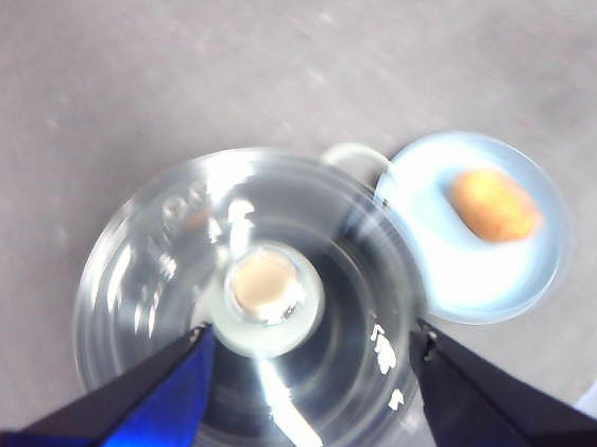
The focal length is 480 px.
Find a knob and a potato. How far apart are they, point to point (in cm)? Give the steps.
Knob: at (262, 286), depth: about 28.1 cm
Potato: at (493, 205), depth: about 46.9 cm
Offset across the image: about 21.3 cm
Depth offset = 46.9 - 28.1 = 18.8 cm
Distance = sqrt(offset across the image^2 + depth offset^2) = sqrt(21.3^2 + 18.8^2) = 28.4 cm
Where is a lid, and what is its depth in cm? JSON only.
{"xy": [252, 313], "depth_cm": 28.0}
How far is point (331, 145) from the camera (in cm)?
54.2
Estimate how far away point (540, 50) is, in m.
0.610
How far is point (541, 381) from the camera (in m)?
0.473
